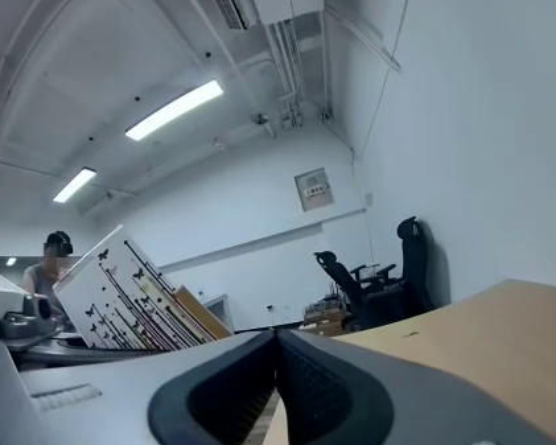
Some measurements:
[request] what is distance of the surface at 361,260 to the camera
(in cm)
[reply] ~249.9 centimeters.
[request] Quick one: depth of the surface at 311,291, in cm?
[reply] ~271.4 centimeters.
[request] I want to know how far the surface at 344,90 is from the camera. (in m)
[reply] ~2.019 meters.
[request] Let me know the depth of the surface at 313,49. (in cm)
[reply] ~175.7 centimeters.
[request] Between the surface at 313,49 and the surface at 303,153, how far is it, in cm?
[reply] ~135.9 centimeters.
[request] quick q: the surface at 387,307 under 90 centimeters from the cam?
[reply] Nope.
